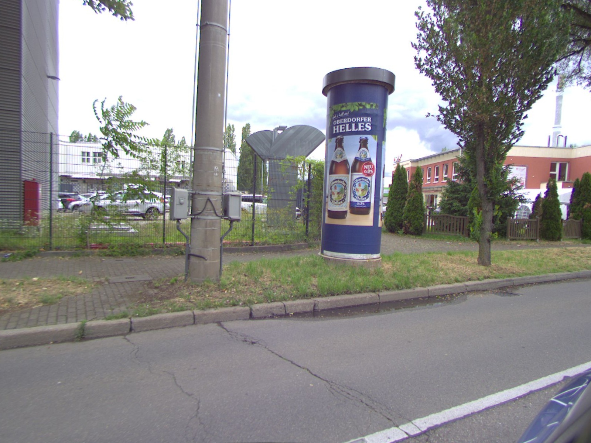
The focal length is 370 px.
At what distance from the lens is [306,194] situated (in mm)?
11844

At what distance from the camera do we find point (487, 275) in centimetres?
846

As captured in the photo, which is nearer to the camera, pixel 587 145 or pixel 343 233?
pixel 343 233

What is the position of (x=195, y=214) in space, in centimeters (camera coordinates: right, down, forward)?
(-169, -12, 607)

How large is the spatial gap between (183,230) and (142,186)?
11.3 ft

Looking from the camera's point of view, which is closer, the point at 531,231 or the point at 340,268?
the point at 340,268

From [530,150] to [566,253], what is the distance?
2556cm

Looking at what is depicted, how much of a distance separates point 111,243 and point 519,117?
10598mm

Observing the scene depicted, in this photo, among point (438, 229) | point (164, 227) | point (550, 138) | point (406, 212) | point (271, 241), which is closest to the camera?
point (164, 227)

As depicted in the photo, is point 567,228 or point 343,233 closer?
point 343,233

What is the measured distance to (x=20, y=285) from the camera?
5320 mm

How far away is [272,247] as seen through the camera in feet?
34.8

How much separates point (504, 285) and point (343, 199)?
4004 mm

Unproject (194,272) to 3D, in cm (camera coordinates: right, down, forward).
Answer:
(-171, 83, 612)

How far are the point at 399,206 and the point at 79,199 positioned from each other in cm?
1479

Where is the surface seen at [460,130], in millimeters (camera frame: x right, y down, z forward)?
(4118, -2208, 9536)

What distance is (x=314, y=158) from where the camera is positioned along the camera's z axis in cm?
1234

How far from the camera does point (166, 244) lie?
366 inches

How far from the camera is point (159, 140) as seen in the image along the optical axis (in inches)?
350

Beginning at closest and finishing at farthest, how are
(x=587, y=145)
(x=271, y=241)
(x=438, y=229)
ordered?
(x=271, y=241)
(x=438, y=229)
(x=587, y=145)

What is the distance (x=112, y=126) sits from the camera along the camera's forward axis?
27.7 ft

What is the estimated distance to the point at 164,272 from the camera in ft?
21.4

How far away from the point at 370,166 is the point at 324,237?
1.80 meters
